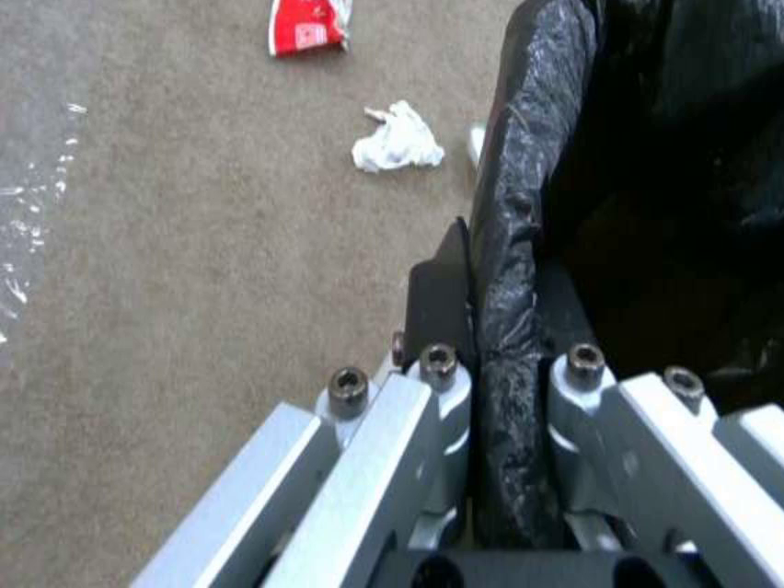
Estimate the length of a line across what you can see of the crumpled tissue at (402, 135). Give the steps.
True size ~ 9.5 cm
Edge pixels: (356, 140), (431, 132)
Apparent size = sqrt((431 - 356)**2 + (140 - 132)**2) = 75 px
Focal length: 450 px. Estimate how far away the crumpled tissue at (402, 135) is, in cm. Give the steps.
Distance from the camera = focal length * true size / apparent size = 450 * 9.5 / 75 = 57.0 cm
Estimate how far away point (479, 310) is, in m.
0.098
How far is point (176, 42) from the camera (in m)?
0.506
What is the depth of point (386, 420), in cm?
7.5
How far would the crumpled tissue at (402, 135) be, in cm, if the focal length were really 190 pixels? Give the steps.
Distance from the camera = focal length * true size / apparent size = 190 * 9.5 / 75 = 24.1 cm
